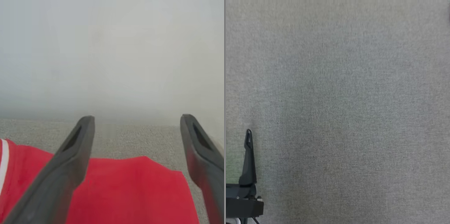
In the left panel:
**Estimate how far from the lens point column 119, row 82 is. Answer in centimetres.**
43.2 cm

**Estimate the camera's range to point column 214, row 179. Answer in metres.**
0.069 m

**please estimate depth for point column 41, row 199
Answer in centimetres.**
6.8 cm

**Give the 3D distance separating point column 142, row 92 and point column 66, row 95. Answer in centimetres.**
15.4 cm

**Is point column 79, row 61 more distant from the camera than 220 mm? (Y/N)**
Y

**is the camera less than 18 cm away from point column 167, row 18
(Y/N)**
N

